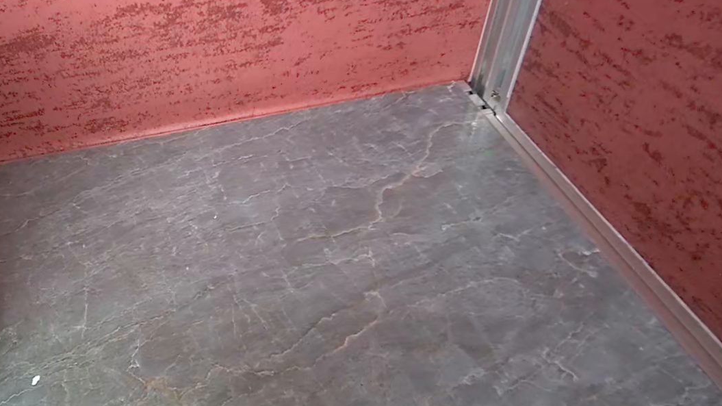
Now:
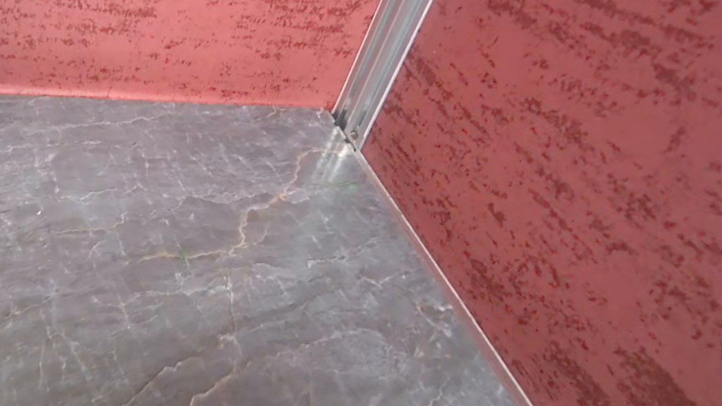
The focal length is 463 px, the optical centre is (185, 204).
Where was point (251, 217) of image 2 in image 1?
[386, 195]
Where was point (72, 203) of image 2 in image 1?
[238, 206]
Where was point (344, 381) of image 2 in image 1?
[480, 320]
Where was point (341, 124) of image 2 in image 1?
[479, 90]
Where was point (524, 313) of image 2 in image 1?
[696, 249]
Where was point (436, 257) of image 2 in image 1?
[598, 205]
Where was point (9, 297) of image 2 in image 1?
[205, 278]
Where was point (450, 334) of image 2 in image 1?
[595, 275]
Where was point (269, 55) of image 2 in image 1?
[391, 46]
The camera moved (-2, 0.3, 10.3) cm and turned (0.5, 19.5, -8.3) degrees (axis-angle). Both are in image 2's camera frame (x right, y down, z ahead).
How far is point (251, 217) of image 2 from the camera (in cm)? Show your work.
In image 1: (386, 195)
Lens distortion: small
Corrected for the turn = (386, 195) rotated by (-0.5, -19.5, 8.3) degrees = (217, 216)
Shift in x = 217 − 251 = -34 px
Pixels from centre = 217 − 185 = 32 px
Depth = (focal length × move right − pixels from centre × move ahead) / shift = (463 × (-2) − 32 × 10.3) / (-34) = (-926 − 329.6) / (-34) = -1255.6 / (-34) = 36.9 cm
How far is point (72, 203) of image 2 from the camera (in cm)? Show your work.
In image 1: (238, 206)
Lens distortion: small
Corrected for the turn = (238, 206) rotated by (-0.5, -19.5, 8.3) degrees = (78, 206)
Shift in x = 78 − 72 = 6 px, too small to triangulate
Estimated depth ≈ 34.2 cm
